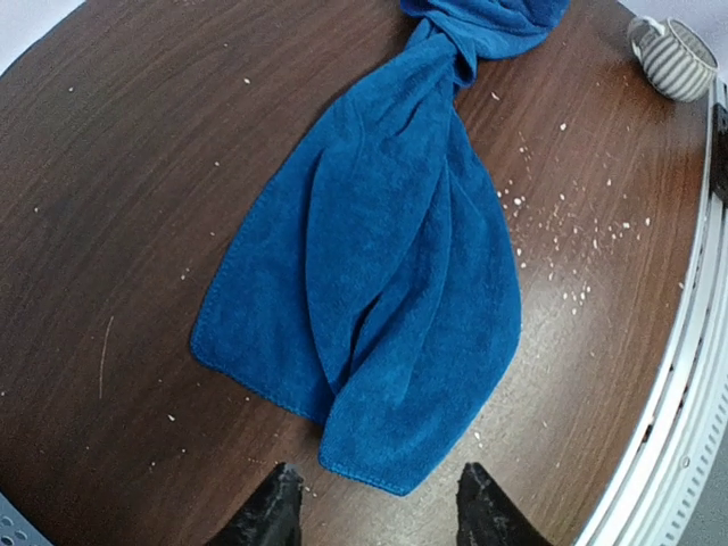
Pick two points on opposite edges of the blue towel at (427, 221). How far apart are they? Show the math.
Actual size ≈ 17.4 cm
Edge pixels: (303, 140), (517, 280)
Apparent size = √((517 − 303)² + (280 − 140)²) = 256 px
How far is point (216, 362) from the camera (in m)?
0.215
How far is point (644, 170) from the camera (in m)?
0.303
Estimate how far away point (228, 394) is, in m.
0.213
